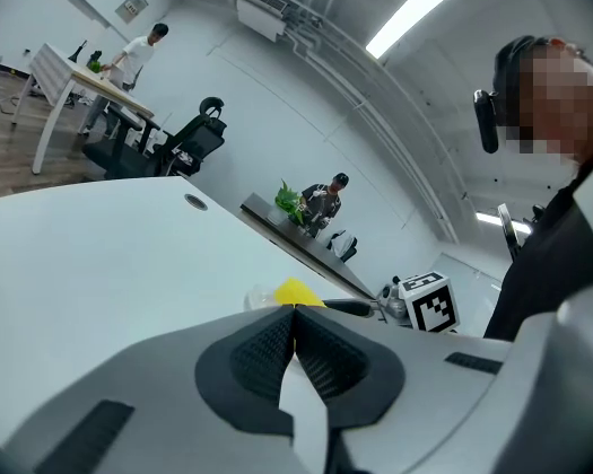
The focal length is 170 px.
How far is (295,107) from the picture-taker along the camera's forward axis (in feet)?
7.69

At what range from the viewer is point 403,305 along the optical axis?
200mm

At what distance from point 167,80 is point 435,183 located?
5.49m

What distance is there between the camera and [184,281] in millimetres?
185

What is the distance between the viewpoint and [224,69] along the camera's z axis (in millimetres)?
1917

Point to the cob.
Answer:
[297, 293]

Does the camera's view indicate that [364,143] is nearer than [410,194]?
Yes

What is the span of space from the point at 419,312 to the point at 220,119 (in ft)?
10.28

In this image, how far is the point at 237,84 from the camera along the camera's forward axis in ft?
6.75

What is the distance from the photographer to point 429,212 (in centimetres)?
338.3

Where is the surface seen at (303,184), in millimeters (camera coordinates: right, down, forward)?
(116, -872, 2740)

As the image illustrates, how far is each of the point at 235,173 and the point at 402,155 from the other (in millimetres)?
2768

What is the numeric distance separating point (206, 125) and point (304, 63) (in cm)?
205.6

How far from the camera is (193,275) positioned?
0.671 ft

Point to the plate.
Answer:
(261, 298)

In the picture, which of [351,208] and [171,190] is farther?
[351,208]

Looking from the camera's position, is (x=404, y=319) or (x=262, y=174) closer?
(x=404, y=319)

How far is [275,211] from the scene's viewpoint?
900 millimetres

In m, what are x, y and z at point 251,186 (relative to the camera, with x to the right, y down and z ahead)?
(-0.734, -0.810, 2.628)
